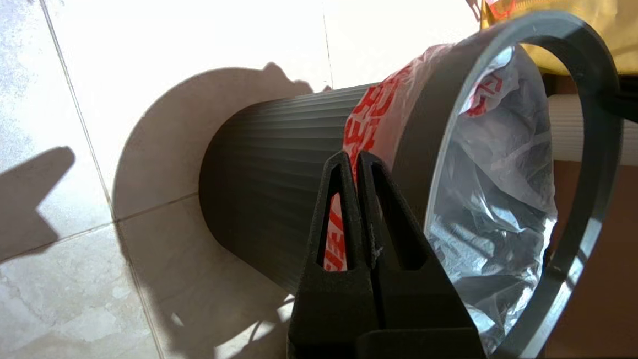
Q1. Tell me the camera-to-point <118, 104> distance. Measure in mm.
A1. approximately 331mm

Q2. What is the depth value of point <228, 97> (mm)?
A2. approximately 400mm

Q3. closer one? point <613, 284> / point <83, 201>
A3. point <83, 201>

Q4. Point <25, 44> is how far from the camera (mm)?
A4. approximately 286mm

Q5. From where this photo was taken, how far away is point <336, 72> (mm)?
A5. approximately 501mm

